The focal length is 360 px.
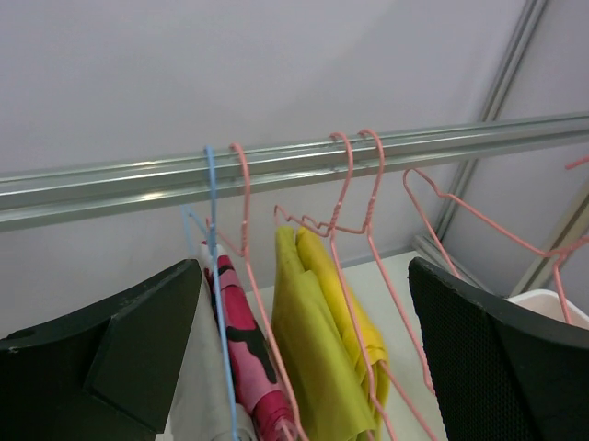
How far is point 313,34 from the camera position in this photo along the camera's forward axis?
570 millimetres

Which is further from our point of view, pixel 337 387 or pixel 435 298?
pixel 337 387

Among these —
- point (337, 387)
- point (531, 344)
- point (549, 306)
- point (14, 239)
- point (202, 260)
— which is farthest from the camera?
point (549, 306)

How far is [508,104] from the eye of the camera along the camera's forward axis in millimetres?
798

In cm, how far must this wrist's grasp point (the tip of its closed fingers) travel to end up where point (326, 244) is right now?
73.4

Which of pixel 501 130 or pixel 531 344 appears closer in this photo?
pixel 531 344

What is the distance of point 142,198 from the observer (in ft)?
0.864

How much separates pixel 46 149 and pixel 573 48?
36.03 inches

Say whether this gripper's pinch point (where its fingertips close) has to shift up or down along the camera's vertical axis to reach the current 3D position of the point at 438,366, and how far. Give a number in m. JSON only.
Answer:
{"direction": "down", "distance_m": 0.028}

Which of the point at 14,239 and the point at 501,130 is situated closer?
the point at 501,130

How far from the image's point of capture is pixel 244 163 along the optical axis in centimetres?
27.9

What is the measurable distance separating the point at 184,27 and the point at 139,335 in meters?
0.507

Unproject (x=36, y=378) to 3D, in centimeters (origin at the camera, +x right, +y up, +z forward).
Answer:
(-4.5, -2.7, 6.1)

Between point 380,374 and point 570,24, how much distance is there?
730 millimetres

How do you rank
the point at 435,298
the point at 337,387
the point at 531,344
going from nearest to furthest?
the point at 531,344, the point at 435,298, the point at 337,387

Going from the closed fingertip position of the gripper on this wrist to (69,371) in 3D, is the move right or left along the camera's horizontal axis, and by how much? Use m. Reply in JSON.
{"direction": "left", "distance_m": 0.046}

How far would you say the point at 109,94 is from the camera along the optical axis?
497mm

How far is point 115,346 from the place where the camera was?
8.6cm

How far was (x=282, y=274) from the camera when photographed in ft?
1.626

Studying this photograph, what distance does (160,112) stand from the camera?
539 mm

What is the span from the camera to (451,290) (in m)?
0.105

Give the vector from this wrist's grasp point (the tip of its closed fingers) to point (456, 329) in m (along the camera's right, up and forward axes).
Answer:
(0.044, -0.012, -0.048)

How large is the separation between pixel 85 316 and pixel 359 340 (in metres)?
0.336

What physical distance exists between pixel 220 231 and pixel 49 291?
1.054 feet

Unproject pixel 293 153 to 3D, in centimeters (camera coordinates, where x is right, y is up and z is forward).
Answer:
(-0.5, 5.6, 30.1)

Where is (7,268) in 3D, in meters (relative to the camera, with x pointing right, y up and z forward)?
(-0.479, -0.078, 0.584)

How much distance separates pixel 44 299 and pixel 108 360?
0.711 meters
